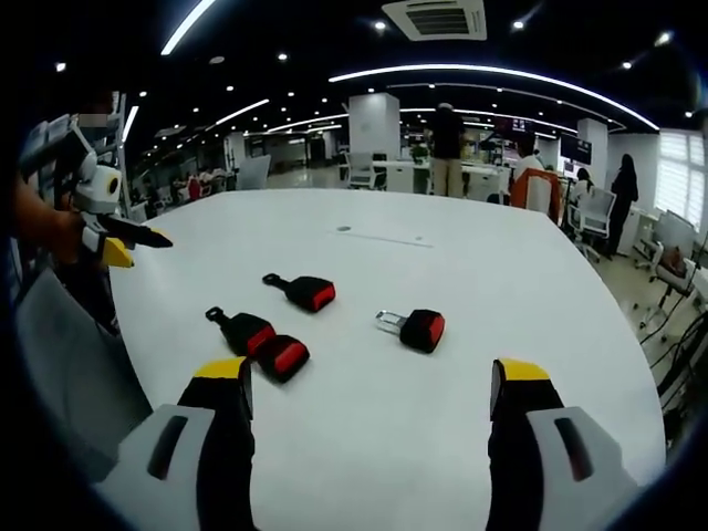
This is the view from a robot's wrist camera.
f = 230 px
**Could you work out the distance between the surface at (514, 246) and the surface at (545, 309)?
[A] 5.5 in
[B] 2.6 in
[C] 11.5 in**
C

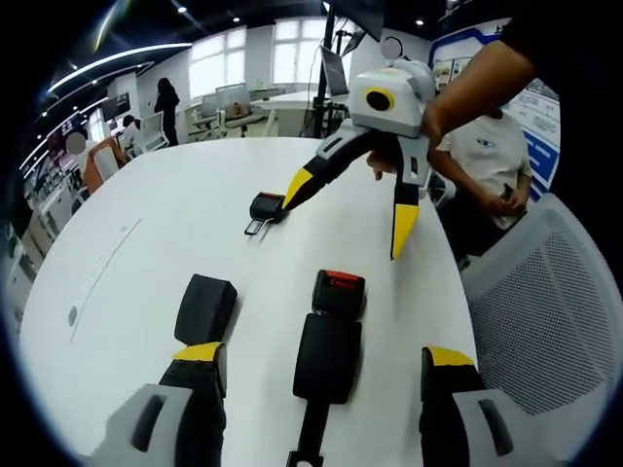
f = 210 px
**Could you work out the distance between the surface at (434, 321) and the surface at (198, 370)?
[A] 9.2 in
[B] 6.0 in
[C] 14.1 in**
A

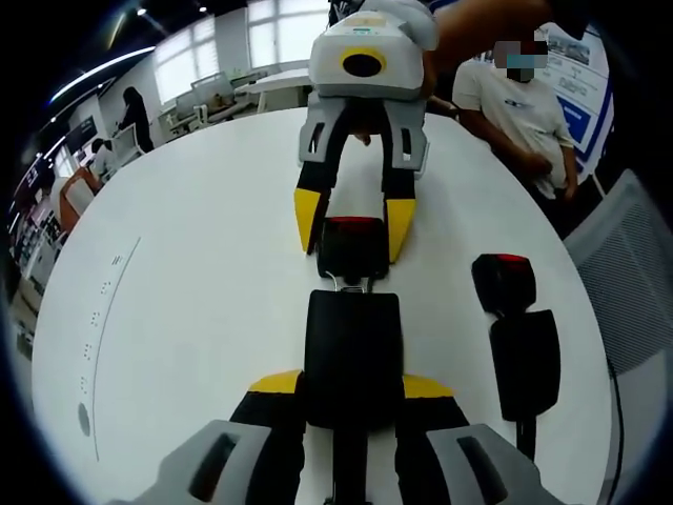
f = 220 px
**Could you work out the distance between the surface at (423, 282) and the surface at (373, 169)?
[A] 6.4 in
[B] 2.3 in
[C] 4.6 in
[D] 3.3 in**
A

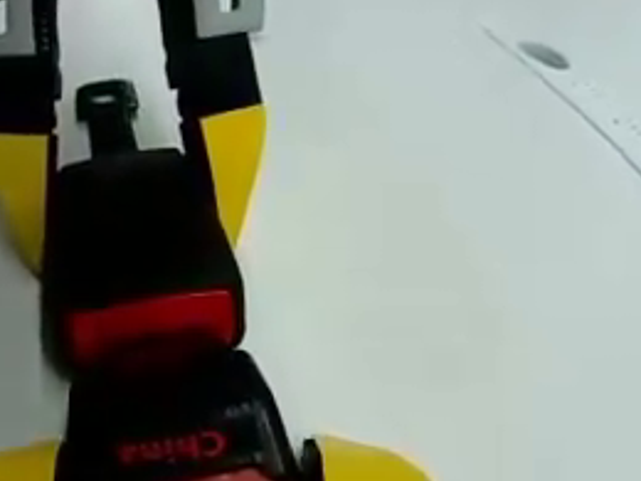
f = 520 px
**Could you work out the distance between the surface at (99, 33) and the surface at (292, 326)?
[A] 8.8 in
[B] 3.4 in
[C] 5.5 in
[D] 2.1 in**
A

